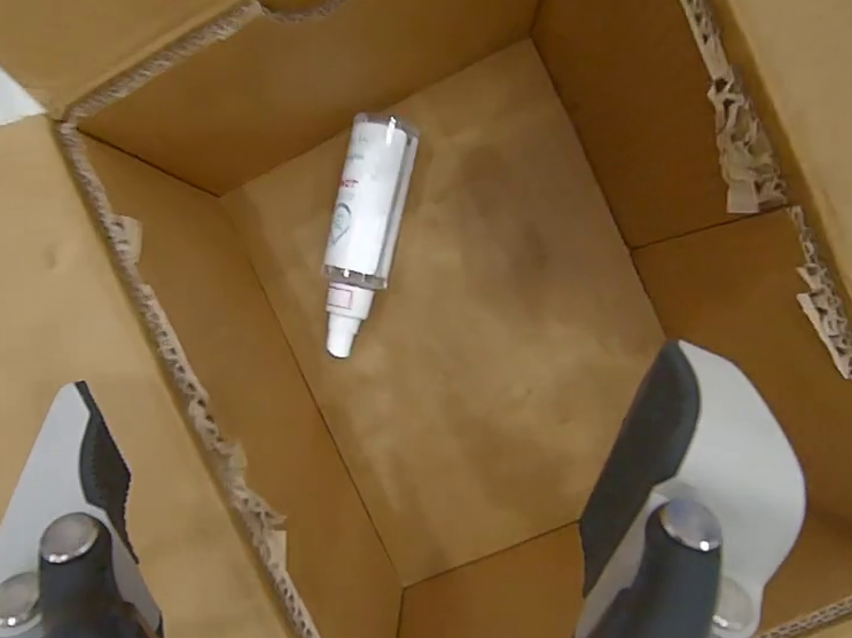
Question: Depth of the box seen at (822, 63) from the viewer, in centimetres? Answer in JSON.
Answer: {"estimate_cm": 16.4}

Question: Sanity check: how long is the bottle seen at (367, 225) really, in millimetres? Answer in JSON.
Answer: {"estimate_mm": 148}

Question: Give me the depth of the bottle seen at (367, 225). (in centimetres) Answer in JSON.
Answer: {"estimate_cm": 32.2}

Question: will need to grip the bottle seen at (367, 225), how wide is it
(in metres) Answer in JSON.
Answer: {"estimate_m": 0.039}

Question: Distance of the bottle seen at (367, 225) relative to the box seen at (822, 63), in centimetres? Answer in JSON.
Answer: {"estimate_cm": 21.9}

